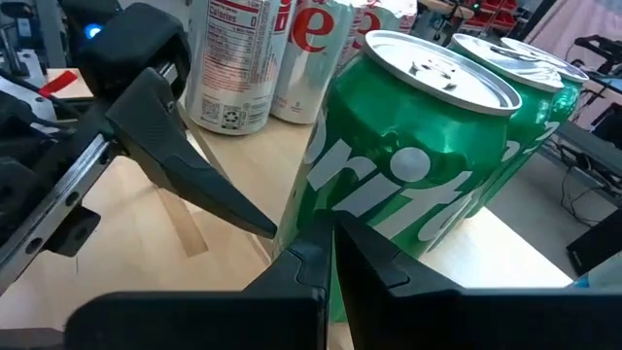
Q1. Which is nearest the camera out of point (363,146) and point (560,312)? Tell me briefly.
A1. That would be point (560,312).

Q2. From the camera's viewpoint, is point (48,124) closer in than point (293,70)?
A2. no

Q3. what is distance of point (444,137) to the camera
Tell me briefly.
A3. The camera is 0.097 m from point (444,137).

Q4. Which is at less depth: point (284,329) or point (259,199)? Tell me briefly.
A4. Point (284,329) is nearer.

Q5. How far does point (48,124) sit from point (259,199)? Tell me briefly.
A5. About 0.315 m, straight-line.

